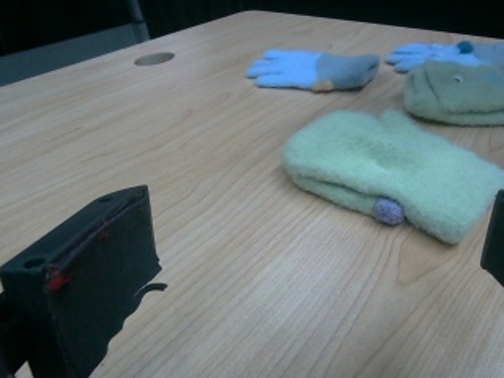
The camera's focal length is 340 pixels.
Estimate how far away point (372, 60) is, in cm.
31.4
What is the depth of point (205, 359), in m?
0.129
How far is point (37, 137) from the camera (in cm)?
28.2
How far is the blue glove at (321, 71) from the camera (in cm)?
34.8
